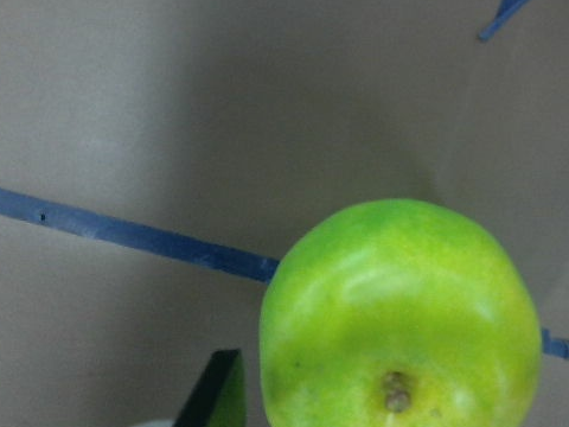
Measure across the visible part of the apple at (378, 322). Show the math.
Real size ≈ 7.9 cm
Endpoints: (260, 322), (537, 322)
Size in pixels = 537 - 260 = 277 px
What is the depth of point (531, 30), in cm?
18.0
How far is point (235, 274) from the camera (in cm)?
20.0
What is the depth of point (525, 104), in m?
0.186
